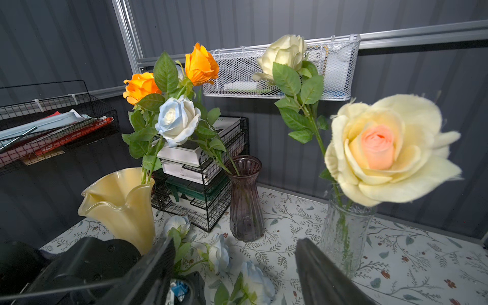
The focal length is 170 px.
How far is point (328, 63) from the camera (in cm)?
35.9
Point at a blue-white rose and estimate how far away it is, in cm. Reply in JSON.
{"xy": [178, 118], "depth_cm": 28.0}
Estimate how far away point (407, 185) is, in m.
0.11
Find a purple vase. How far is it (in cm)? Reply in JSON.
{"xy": [246, 213], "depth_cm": 43.8}
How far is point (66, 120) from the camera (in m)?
0.47
